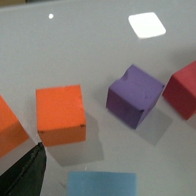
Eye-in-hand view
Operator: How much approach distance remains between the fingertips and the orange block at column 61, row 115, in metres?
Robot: 0.151 metres
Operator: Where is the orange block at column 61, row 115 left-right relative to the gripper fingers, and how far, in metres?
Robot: 0.070 metres left
